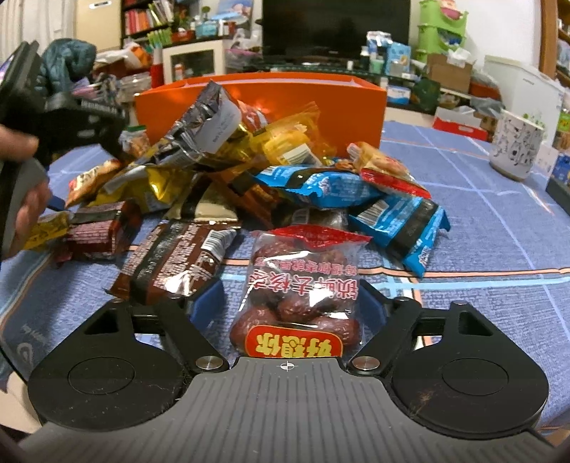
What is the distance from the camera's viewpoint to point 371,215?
194mm

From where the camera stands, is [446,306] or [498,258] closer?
[446,306]

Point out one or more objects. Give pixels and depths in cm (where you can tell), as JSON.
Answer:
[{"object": "orange box", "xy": [271, 96], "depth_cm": 25.0}, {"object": "patterned mug", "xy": [517, 150]}]

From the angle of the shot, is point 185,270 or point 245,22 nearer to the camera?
point 185,270

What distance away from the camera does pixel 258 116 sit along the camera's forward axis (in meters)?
0.232

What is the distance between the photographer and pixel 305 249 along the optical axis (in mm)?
138

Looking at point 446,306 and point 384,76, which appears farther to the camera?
point 384,76

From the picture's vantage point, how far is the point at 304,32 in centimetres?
146.2

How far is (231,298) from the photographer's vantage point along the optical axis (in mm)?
158

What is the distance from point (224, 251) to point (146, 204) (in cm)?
9.7

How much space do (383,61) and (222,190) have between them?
1600 mm

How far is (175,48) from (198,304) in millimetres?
1969

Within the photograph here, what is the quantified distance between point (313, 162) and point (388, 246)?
0.087m

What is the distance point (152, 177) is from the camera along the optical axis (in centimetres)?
19.6

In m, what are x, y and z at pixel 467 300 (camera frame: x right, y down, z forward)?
(0.127, 0.055, 0.154)

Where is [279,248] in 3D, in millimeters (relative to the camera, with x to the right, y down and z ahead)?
(-6, 13, 140)

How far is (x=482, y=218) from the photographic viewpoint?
24.0 cm

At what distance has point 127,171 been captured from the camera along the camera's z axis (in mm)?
203
